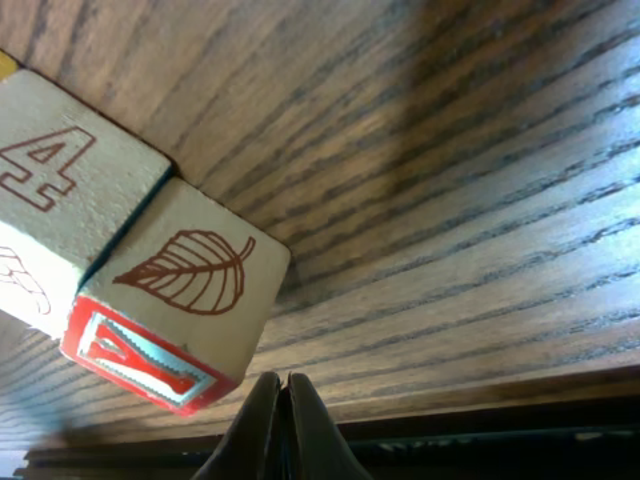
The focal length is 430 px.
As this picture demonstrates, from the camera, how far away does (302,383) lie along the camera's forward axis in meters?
0.09

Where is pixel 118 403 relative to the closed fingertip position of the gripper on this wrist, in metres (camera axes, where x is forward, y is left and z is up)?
(0.096, 0.084, -0.041)

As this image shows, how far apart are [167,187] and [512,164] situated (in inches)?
2.26

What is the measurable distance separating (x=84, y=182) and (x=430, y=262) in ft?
0.21

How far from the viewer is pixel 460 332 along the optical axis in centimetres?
9.6

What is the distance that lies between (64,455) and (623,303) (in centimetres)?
34.5

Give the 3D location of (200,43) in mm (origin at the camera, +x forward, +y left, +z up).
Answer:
(62, 18, 29)

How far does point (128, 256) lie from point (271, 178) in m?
0.03

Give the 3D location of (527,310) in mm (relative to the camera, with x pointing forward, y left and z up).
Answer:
(86, -39, -13)

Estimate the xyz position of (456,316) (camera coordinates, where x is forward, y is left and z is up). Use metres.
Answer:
(0.092, -0.028, -0.016)

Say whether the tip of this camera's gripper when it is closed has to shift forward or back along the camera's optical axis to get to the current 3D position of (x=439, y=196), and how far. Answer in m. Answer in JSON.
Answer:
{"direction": "back", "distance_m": 0.022}

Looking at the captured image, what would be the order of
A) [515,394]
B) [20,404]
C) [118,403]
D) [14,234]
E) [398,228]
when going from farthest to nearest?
[20,404]
[118,403]
[515,394]
[398,228]
[14,234]

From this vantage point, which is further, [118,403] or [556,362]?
[118,403]

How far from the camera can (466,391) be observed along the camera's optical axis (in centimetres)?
11.1

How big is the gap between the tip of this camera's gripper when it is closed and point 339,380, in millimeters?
33

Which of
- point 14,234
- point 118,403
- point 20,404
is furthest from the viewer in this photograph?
point 20,404

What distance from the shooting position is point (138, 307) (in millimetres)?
66

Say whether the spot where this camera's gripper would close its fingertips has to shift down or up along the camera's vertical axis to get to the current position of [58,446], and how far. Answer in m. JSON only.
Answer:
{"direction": "down", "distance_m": 0.117}

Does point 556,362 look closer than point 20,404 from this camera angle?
Yes

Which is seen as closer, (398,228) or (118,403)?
(398,228)

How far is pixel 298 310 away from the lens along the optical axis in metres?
0.10

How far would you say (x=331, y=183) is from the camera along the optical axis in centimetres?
7.5

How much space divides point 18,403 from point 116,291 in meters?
0.25

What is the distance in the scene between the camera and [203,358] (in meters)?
0.07

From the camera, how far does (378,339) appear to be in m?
0.10

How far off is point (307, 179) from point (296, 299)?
35 millimetres

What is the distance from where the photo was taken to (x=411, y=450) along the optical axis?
124 millimetres
